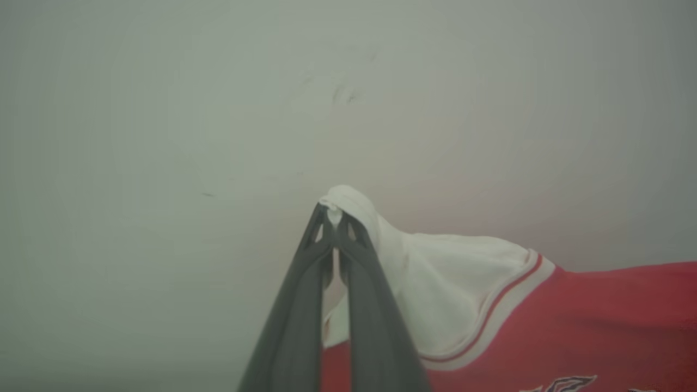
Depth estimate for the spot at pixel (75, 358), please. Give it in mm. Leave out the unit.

293

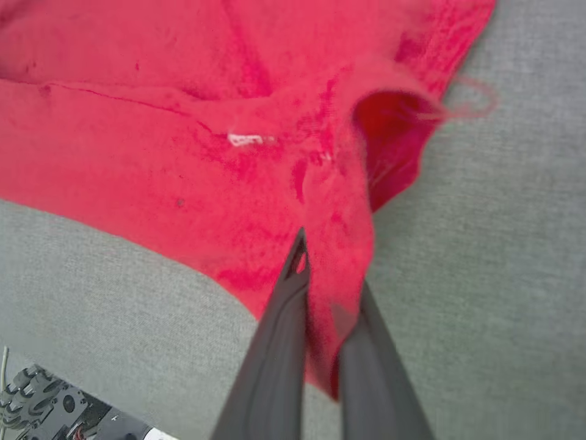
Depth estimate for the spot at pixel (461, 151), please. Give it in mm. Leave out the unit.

112

